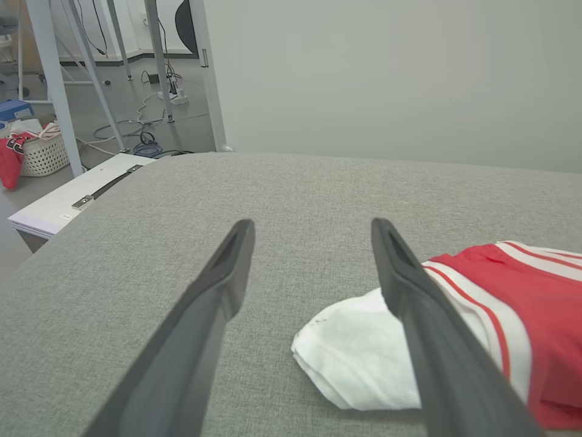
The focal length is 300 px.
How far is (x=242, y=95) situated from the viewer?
24.79 inches

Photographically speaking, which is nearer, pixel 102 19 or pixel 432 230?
pixel 432 230

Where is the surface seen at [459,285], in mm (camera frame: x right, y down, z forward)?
(106, 42, 183)

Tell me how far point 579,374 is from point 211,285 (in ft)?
0.571

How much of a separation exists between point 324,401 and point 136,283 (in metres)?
0.172

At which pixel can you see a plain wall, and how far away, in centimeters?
(428,73), 52.1 centimeters

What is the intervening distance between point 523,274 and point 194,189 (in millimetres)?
329

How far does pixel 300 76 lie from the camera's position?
0.576m

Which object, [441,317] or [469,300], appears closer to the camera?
[441,317]

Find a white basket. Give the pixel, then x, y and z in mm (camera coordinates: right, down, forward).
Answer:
(43, 152), at (-911, -243, 1078)

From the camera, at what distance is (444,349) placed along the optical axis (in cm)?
6.2

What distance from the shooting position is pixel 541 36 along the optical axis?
44.8 cm

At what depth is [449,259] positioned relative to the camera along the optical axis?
22.0cm

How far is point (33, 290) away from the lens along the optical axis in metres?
0.253

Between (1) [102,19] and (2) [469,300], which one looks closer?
(2) [469,300]

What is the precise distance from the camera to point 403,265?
0.083 meters

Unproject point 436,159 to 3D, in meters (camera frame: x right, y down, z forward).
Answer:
(0.310, -0.126, 0.616)

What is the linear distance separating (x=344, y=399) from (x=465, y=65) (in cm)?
57.6

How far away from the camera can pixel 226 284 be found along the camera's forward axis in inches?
3.08
